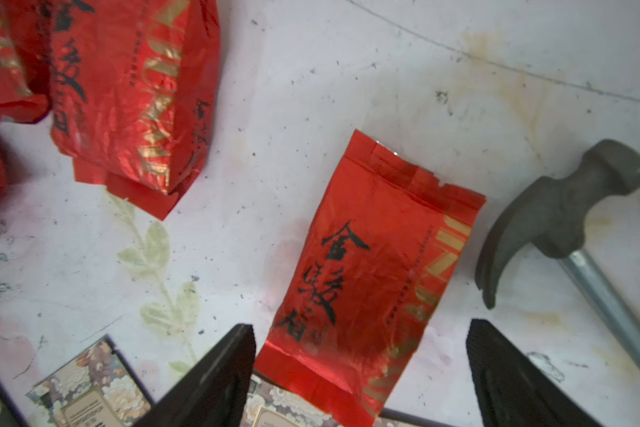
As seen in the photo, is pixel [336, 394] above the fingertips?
no

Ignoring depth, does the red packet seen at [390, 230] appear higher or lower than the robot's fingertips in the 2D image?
higher

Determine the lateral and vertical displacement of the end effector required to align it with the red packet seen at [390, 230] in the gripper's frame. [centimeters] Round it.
right: 1 and up: 3

